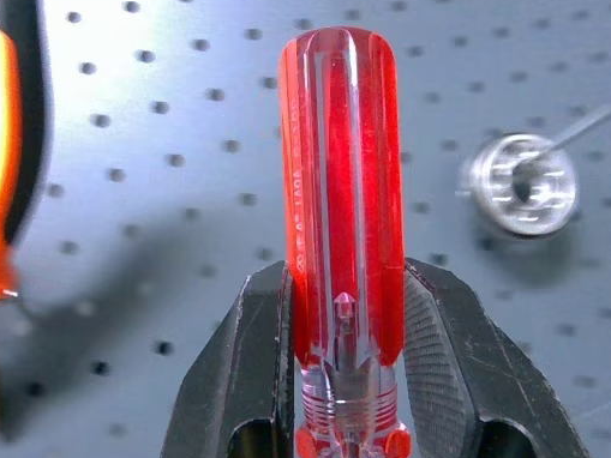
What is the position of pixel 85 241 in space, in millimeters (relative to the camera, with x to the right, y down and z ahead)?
(-91, 5, 195)

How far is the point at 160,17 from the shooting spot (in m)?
0.224

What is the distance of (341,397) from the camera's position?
0.091 meters

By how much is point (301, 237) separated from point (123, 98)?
16.0cm

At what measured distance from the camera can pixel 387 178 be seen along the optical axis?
89mm

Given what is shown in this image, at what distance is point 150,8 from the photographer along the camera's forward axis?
22.4 cm

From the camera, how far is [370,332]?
89mm

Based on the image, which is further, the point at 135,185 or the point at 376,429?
the point at 135,185

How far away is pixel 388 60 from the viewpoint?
9.1 centimetres

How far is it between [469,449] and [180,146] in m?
0.182

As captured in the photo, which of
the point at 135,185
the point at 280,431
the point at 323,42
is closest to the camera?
the point at 280,431

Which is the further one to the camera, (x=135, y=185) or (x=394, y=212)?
(x=135, y=185)

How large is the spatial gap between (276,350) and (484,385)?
0.095 ft

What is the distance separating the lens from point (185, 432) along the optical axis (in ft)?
0.197

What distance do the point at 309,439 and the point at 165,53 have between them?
0.621ft

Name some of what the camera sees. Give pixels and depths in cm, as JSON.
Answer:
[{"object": "red-handled screwdriver", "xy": [339, 184], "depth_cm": 8.7}]

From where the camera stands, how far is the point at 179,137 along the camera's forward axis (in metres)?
0.213

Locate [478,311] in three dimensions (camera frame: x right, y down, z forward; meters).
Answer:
(0.028, 0.013, 0.077)
